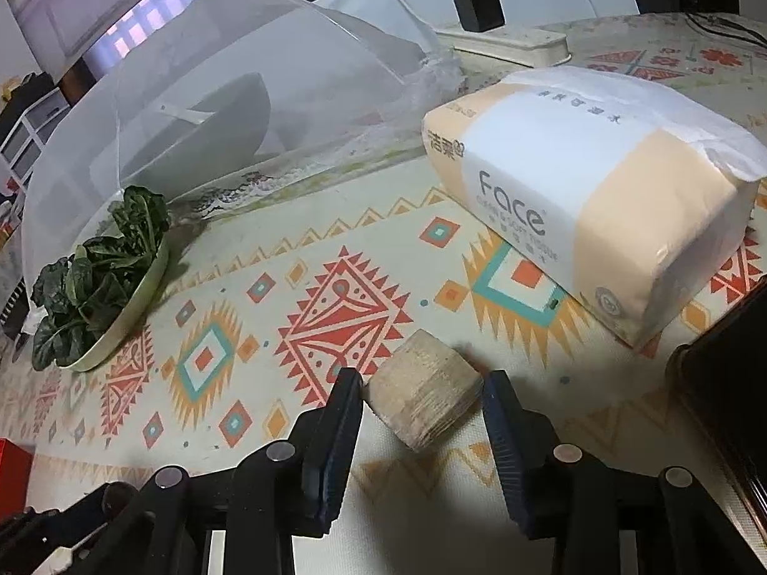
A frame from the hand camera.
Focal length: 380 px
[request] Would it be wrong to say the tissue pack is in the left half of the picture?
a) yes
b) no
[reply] a) yes
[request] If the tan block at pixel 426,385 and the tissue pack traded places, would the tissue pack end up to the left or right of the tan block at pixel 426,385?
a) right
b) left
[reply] b) left
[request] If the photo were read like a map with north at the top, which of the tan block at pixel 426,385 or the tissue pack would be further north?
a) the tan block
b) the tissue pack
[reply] b) the tissue pack
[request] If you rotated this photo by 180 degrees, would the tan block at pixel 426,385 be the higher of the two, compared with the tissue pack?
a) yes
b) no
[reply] a) yes
